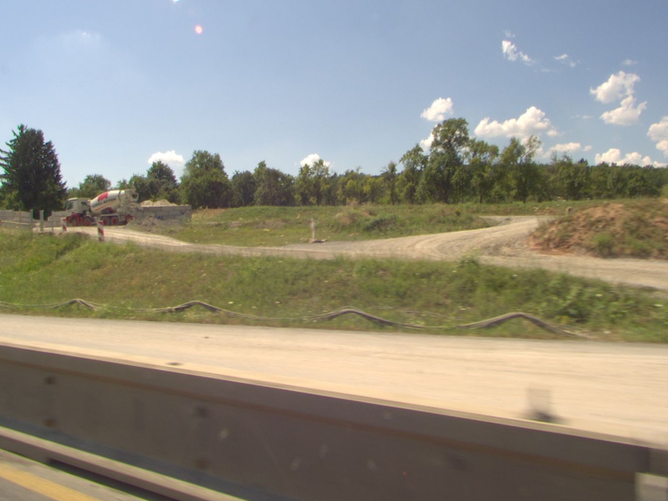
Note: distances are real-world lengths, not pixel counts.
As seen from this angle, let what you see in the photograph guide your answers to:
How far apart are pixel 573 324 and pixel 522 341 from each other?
3.61 m

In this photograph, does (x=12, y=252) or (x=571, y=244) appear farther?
(x=12, y=252)

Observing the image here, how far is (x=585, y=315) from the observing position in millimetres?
12524

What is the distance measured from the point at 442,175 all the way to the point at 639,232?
60061mm

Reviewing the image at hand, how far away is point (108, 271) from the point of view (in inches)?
815

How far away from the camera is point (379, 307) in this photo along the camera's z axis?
14571 mm

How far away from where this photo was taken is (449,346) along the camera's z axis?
8.98m

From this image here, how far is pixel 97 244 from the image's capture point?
2388 centimetres

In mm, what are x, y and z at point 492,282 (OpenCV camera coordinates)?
(4339, 847, 14332)

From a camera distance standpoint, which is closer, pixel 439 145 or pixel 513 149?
pixel 513 149

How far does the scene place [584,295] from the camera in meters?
13.0

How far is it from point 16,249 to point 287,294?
18462 mm

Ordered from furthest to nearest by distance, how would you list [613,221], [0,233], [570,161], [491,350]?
1. [570,161]
2. [0,233]
3. [613,221]
4. [491,350]

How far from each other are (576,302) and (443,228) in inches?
768

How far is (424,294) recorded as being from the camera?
1457 centimetres

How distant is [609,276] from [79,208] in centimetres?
5395

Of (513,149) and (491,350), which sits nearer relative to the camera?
(491,350)

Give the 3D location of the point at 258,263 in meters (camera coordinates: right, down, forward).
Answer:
(-2.66, 0.45, 17.76)

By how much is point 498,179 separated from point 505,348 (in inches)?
2792

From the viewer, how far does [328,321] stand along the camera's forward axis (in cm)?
1180

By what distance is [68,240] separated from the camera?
2529 centimetres

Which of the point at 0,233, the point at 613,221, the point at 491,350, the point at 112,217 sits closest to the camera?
the point at 491,350

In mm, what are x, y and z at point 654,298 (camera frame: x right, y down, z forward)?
(7364, 1059, 12304)
